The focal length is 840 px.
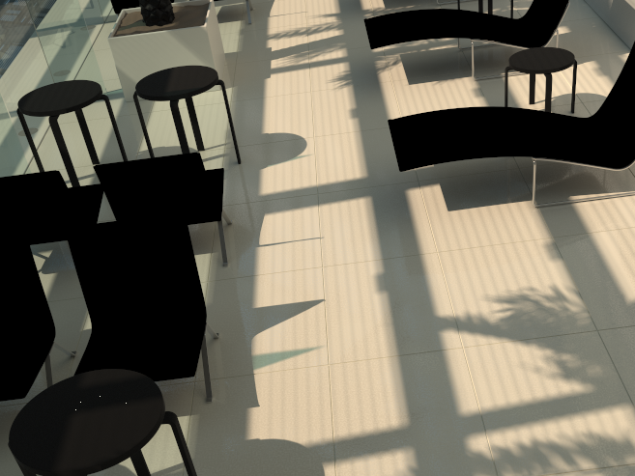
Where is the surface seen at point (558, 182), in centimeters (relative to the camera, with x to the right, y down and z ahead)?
(188, -43, 670)

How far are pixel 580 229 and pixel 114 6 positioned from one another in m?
7.28

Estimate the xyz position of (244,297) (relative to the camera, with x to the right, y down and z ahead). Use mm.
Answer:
(-502, 412, 5851)

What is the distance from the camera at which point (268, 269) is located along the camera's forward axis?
6131 mm

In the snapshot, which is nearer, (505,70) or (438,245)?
(438,245)

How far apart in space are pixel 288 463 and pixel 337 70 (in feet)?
19.4

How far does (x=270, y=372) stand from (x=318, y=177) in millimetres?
2594

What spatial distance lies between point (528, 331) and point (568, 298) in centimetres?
44

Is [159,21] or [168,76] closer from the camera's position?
[168,76]

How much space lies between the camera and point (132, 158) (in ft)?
26.7

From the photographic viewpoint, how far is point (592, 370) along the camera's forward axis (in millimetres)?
4688

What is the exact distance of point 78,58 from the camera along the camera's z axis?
9423mm

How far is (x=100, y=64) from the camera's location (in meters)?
10.7

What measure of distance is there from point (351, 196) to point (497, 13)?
457 centimetres

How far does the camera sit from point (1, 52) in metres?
8.22

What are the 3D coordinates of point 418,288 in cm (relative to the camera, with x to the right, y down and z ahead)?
(68, 33, 566)

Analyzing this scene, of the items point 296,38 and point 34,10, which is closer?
point 34,10

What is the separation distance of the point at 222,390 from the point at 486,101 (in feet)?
14.7

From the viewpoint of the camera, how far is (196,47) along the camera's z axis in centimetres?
918

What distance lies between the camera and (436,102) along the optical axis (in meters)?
8.37

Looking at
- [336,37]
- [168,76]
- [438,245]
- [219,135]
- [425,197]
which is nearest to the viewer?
[438,245]

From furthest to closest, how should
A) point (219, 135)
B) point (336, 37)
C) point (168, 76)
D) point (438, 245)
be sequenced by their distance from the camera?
point (336, 37)
point (219, 135)
point (168, 76)
point (438, 245)

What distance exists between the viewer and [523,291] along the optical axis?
5469mm
